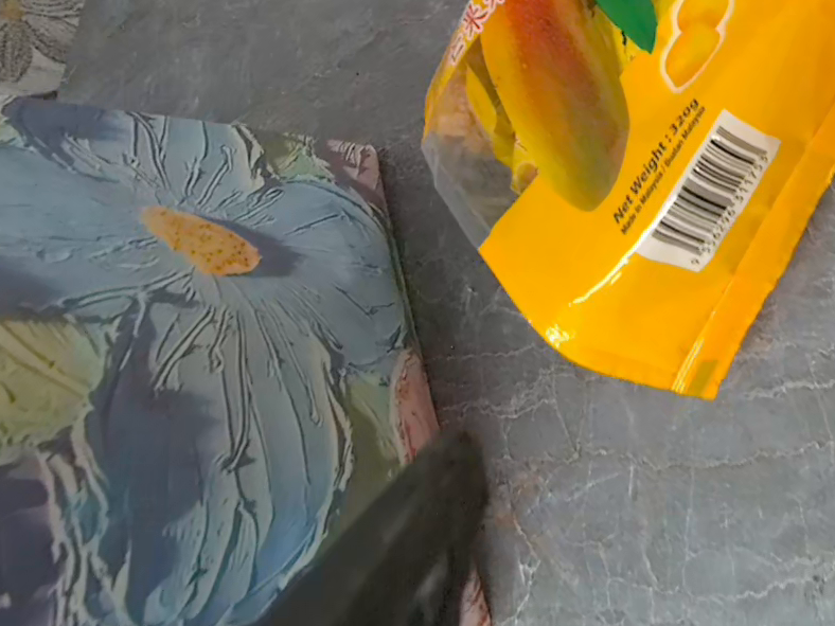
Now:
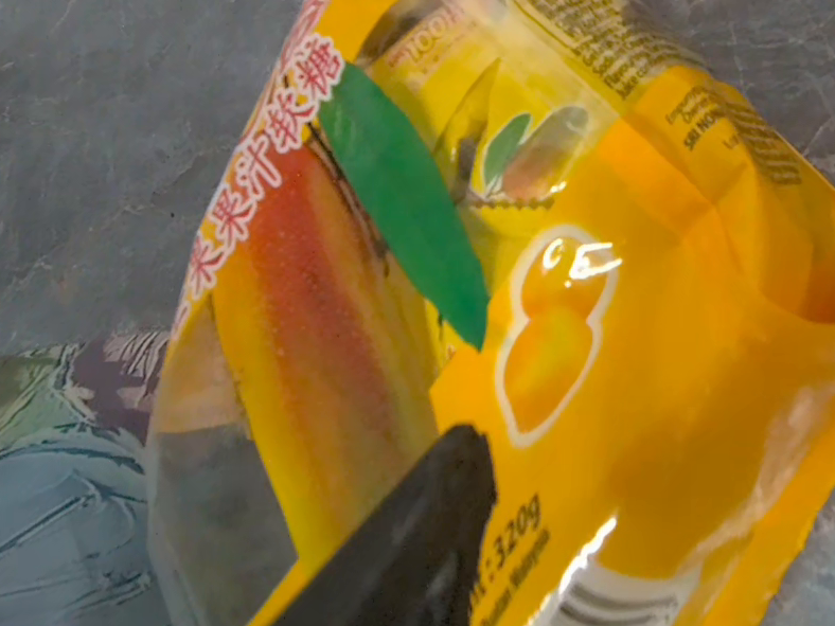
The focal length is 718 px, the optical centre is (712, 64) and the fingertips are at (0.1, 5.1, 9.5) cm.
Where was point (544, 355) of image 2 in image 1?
[690, 49]
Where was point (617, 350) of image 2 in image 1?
[734, 40]
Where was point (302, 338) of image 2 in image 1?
[538, 56]
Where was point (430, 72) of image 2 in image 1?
out of view
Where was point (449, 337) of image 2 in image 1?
[631, 48]
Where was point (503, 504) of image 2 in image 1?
[671, 116]
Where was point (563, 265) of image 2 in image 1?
[702, 1]
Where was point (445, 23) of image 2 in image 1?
out of view
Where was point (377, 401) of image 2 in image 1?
[587, 86]
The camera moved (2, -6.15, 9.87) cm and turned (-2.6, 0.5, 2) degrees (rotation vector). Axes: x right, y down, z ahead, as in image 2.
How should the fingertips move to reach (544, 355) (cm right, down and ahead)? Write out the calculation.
Match in image 1: (690, 49)
Lens distortion: small
With the camera's turn undone = (690, 49) rotated by (2.6, -0.5, -2) degrees = (683, 17)
Disparity in y = 17 - 355 = -338 px
Pixels from centre = 17 - 64 = -47 px
Depth = (focal length * move down - pixels from centre * move ahead) / disparity = (718 * (-6.15) - (-47) * 9.87) / (-338) = (-4415.7 - (-463.89)) / (-338) = -3951.81 / (-338) = 11.7 cm
Right of the camera: about -2.8 cm
Down from the camera: about 4.4 cm
Offset = (right, down, depth) - fingertips = (-2.8, 4.4, 11.7) - (0.1, 5.1, 9.5) = (-2.9, -0.7, 2.2) cm
If I closed now, would that point be between the fingertips? no
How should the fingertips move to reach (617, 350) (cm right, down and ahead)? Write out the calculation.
Match in image 1: (734, 40)
Lens distortion: small
With the camera's turn undone = (734, 40) rotated by (2.6, -0.5, -2) degrees = (726, 7)
Disparity in y = 7 - 350 = -343 px
Pixels from centre = 7 - 64 = -57 px
Depth = (focal length * move down - pixels from centre * move ahead) / disparity = (718 * (-6.15) - (-57) * 9.87) / (-343) = (-4415.7 - (-562.59)) / (-343) = -3853.11 / (-343) = 11.2 cm
Right of the camera: about -1.5 cm
Down from the camera: about 4.2 cm
Offset = (right, down, depth) - fingertips = (-1.5, 4.2, 11.2) - (0.1, 5.1, 9.5) = (-1.6, -0.9, 1.7) cm
If I closed now, would that point be between the fingertips? no
